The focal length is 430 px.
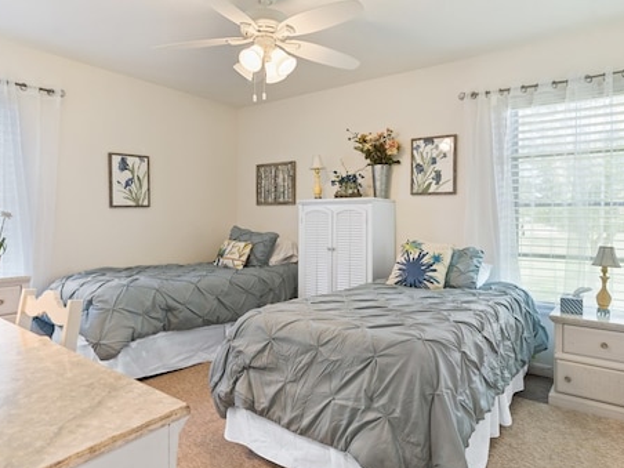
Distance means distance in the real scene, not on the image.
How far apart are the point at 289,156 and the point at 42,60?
2.43 meters

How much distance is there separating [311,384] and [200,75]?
10.6 ft

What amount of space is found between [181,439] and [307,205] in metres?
2.30

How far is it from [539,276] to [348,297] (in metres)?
1.64

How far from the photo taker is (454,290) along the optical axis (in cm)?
299

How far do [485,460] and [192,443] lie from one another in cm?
148

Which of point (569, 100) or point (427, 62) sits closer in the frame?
point (569, 100)

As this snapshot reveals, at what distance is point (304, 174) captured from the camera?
471cm

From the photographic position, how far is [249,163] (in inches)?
205

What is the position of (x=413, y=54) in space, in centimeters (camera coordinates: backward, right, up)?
(-352, 84, 148)

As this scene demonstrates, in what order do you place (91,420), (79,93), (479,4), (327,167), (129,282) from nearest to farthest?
(91,420) → (479,4) → (129,282) → (79,93) → (327,167)

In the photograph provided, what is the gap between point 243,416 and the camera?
2.16 m

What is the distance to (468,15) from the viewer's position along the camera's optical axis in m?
2.86

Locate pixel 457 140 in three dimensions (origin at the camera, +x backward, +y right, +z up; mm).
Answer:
(-3691, 1253, 809)

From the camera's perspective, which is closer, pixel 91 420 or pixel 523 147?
pixel 91 420

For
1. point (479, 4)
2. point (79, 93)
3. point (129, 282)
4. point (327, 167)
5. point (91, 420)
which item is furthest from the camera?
point (327, 167)

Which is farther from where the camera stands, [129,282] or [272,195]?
[272,195]

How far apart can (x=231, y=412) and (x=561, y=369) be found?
212cm

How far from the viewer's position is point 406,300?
264cm

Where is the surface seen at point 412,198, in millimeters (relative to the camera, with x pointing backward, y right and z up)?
(-3993, 930, 335)

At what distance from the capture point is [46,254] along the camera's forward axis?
11.6 ft

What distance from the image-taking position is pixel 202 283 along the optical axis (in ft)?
11.5

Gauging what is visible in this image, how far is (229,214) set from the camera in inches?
207
